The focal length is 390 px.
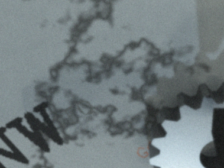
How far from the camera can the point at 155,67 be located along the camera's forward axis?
0.396 feet

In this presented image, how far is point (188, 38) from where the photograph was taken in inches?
4.57

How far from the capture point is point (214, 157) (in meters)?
0.135

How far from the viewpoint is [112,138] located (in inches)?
5.25

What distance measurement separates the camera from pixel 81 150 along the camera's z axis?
13.6 centimetres

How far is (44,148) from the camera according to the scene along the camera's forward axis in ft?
0.446

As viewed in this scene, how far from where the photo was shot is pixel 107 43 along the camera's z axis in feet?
0.386

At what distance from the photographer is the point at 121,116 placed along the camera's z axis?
0.424 ft

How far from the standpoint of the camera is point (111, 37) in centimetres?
11.7
